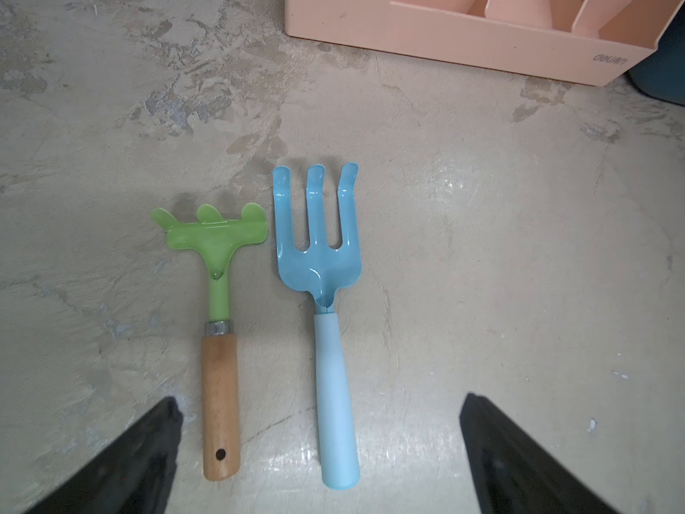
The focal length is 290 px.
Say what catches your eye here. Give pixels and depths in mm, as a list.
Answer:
- blue rake (328, 311): 203 mm
- green rake (218, 339): 182 mm

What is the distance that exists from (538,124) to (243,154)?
0.904ft

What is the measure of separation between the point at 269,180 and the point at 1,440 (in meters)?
0.232

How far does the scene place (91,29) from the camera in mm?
220

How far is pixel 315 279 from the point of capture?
0.701ft

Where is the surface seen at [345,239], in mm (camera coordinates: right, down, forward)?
(1, -13, 225)

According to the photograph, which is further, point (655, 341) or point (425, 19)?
point (655, 341)

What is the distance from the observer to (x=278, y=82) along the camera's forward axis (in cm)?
24.2

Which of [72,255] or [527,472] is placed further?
[72,255]

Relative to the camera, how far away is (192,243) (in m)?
0.201

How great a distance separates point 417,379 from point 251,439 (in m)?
0.125

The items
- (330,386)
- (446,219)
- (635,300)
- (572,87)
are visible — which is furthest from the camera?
(572,87)

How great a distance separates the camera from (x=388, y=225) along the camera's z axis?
0.784 feet

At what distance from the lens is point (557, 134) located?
0.286 meters

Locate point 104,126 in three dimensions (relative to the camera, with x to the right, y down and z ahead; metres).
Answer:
(-0.185, -0.095, 0.210)

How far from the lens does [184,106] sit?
0.735ft

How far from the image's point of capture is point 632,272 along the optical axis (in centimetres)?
27.5

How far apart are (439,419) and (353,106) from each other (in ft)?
0.807
